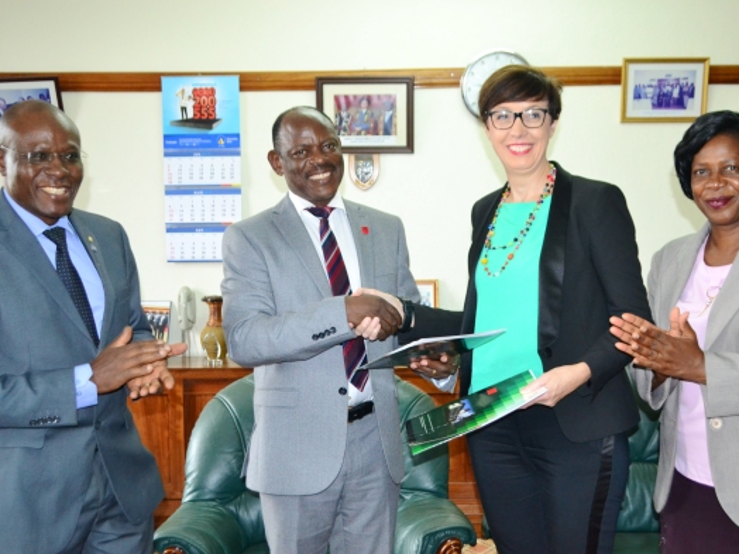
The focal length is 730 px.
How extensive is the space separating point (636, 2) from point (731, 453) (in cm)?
300

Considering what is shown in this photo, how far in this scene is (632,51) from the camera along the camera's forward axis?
3949 mm

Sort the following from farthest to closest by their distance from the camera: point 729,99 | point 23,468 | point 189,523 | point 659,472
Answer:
point 729,99 → point 189,523 → point 659,472 → point 23,468

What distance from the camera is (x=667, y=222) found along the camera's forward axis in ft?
13.3

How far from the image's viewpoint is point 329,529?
1.95m

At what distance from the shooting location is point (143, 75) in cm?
413

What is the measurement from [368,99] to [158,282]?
1586mm

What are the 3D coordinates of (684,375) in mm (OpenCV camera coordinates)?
(732, 229, 1679)

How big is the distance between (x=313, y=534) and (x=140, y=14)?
327cm

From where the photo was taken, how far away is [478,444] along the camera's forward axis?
1.86 metres

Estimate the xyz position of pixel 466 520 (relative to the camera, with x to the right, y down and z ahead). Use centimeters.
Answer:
(34, 85, 256)

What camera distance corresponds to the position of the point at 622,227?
5.71ft

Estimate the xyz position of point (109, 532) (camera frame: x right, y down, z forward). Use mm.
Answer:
(-609, 599, 1749)

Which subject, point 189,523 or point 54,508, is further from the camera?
point 189,523

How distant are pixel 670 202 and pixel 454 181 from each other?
3.96ft

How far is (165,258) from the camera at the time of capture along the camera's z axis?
4.25 meters

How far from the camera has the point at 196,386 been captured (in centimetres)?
379

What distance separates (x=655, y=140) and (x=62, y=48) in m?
3.33

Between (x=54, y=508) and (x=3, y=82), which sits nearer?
(x=54, y=508)

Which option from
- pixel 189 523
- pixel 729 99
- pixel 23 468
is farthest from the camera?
pixel 729 99

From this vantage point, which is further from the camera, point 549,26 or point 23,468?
point 549,26

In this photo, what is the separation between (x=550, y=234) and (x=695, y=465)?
0.67 meters

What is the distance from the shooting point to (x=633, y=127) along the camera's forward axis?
400 centimetres
